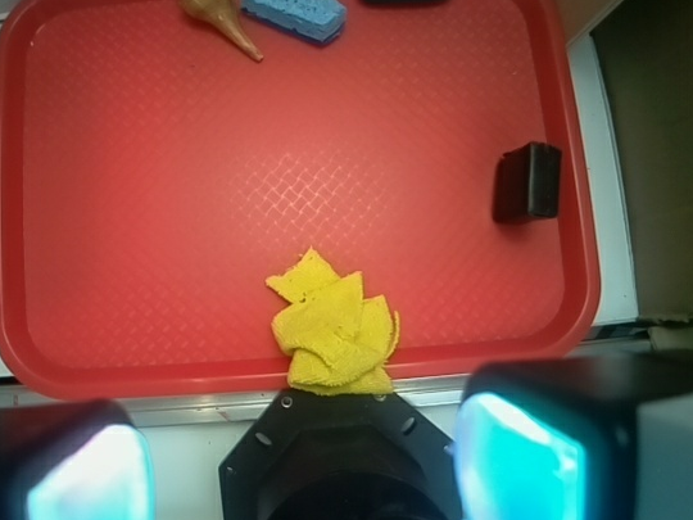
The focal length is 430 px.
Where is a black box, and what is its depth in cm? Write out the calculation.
Position in the image: (528, 184)
Endpoints: (525, 221), (529, 143)
Size in the image = sqrt((529 - 525)**2 + (221 - 143)**2) = 78 px
Real size ~ 5.3 cm
Distance from the camera = focal length * real size / size in the image = 430 * 5.3 / 78 = 29.2 cm
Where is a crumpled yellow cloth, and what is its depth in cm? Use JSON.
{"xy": [335, 325], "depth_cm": 25.8}
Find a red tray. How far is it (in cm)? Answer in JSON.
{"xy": [150, 218], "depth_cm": 30.1}
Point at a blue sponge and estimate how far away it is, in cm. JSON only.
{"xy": [293, 5], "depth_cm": 30.0}
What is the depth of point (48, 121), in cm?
30.2
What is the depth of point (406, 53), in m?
0.32
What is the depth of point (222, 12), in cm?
30.1
